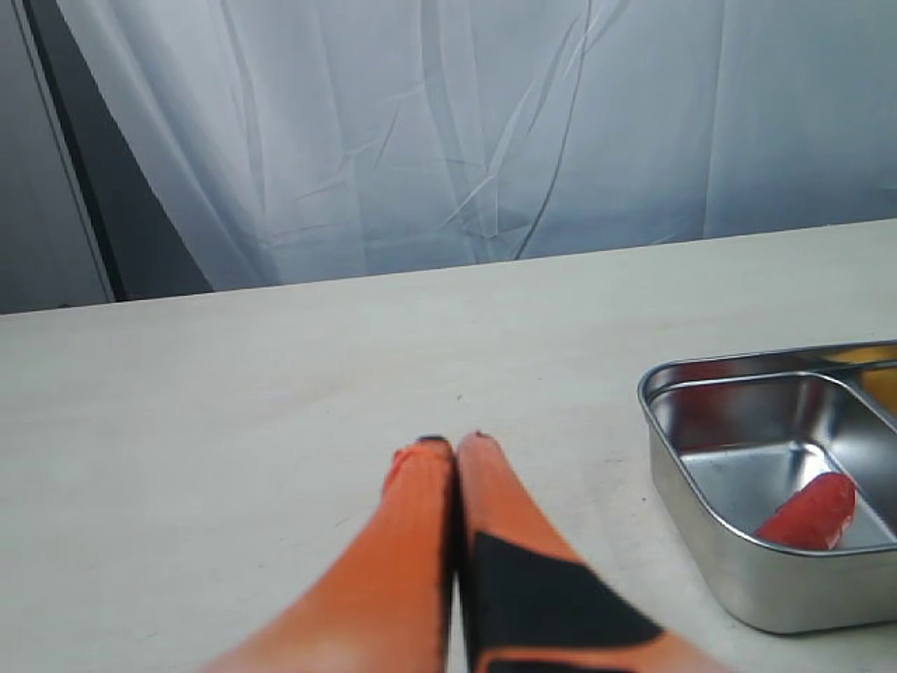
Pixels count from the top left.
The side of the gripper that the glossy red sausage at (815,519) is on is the right.
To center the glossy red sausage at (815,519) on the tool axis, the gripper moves 18 cm to the right and 15 cm down.
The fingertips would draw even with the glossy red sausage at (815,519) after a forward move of 19 cm.
